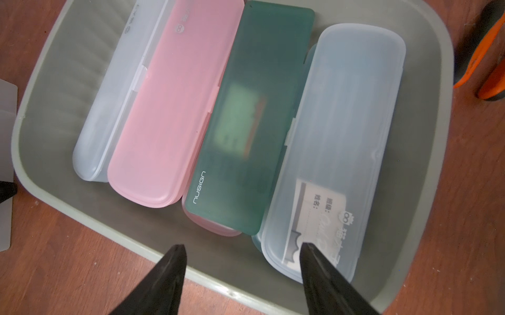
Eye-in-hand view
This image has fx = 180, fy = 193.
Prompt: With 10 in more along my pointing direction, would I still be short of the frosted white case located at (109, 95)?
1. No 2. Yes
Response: 1. No

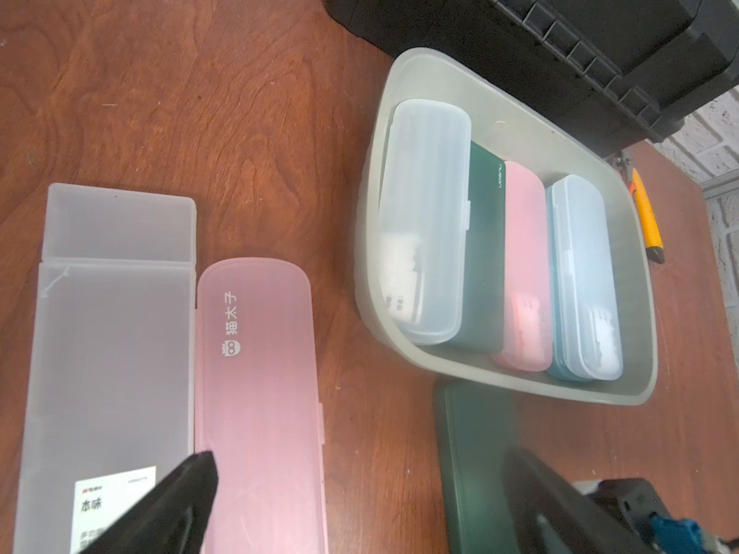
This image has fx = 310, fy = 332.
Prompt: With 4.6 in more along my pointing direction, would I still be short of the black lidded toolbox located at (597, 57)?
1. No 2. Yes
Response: 2. Yes

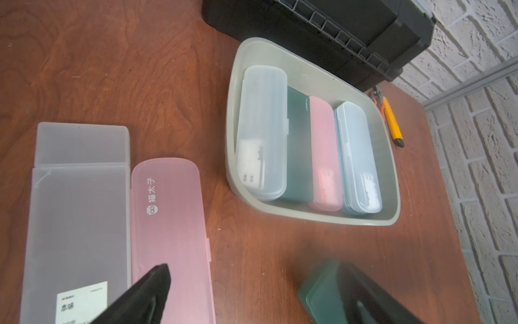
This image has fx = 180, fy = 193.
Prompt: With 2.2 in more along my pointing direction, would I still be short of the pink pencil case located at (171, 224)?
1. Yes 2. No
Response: 1. Yes

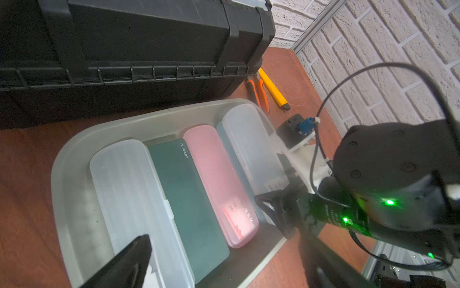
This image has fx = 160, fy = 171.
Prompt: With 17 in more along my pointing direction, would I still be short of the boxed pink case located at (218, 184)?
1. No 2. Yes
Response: 1. No

